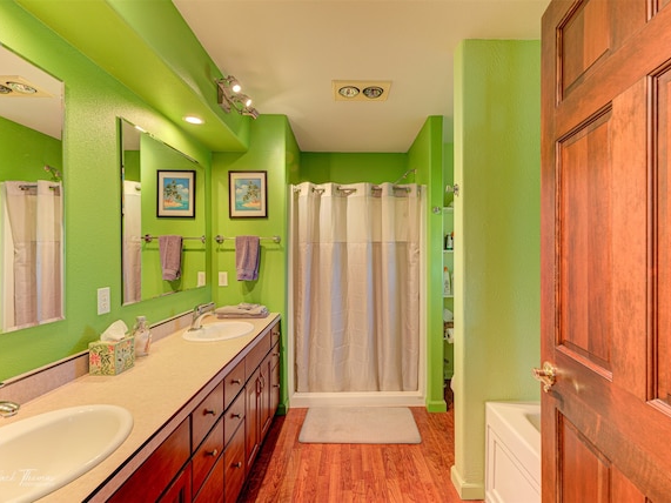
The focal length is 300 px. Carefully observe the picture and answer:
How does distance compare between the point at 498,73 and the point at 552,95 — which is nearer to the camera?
the point at 552,95

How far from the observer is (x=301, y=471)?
72.6 inches

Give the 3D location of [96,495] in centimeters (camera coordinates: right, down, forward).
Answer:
(-51, 53, 67)

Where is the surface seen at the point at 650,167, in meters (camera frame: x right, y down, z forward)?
(0.63, -0.17, 0.56)

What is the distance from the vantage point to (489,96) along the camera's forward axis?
1588 mm

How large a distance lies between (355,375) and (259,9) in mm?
2628

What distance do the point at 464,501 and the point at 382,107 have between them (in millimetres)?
2624

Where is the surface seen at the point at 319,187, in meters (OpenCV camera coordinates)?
(-0.14, -0.57, 2.66)

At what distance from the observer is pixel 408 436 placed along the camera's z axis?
2.13 m

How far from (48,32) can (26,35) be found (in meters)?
0.10

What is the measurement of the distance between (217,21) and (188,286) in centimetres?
162

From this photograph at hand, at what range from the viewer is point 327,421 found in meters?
2.36

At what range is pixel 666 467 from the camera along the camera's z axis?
52 cm

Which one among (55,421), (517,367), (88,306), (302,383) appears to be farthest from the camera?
(302,383)

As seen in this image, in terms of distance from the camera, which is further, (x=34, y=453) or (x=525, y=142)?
(x=525, y=142)

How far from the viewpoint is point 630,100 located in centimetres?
60

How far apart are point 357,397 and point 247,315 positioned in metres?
1.22

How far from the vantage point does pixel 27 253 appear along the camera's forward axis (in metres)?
1.10

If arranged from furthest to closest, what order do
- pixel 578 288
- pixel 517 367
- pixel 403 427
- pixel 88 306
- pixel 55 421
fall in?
pixel 403 427
pixel 517 367
pixel 88 306
pixel 55 421
pixel 578 288

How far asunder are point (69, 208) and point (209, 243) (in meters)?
1.23

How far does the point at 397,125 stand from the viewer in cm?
264

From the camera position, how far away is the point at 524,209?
1585 mm

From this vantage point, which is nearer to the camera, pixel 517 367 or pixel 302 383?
pixel 517 367
